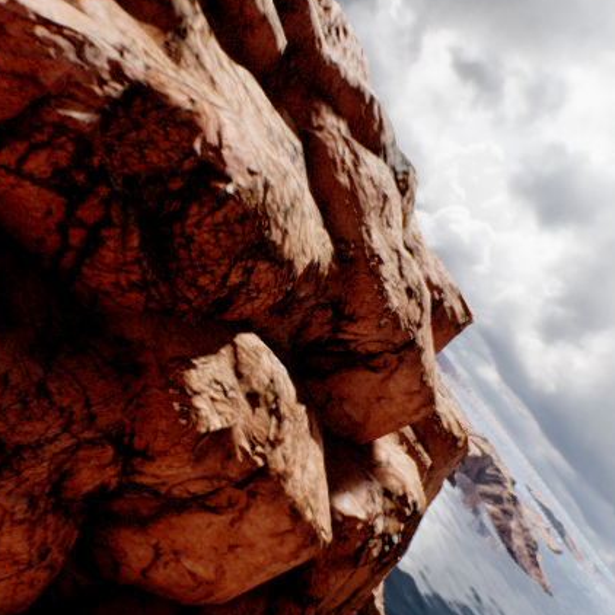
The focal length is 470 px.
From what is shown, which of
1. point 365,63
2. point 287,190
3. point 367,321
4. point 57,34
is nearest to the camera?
point 57,34

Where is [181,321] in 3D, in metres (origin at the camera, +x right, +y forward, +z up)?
(-5.75, 20.97, -0.68)

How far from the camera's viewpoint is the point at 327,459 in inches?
1335

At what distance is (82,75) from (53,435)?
12963 millimetres

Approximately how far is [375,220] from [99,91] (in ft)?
64.8

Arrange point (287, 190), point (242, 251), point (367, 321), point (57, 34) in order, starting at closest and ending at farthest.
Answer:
point (57, 34) < point (242, 251) < point (287, 190) < point (367, 321)

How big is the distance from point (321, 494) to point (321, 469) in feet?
4.94

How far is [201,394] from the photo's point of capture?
20.1 metres

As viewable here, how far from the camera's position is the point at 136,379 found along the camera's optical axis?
1941 centimetres

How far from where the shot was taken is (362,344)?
1264 inches

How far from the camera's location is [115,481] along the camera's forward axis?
64.0 ft

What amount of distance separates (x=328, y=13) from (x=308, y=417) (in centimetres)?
3066

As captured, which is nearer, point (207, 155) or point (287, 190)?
point (207, 155)

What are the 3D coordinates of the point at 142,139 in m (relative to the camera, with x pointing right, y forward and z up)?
(-6.10, 17.51, 6.10)

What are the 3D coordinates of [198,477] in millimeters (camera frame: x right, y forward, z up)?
(-5034, 20712, -7884)

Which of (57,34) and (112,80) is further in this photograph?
(112,80)

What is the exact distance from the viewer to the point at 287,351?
95.3 ft

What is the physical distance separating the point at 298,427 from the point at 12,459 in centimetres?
1398

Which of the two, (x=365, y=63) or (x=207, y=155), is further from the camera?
(x=365, y=63)

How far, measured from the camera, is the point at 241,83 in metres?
25.3

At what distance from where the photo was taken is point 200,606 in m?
25.3

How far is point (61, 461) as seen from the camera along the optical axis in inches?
696

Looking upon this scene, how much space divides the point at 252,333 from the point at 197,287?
5671 mm
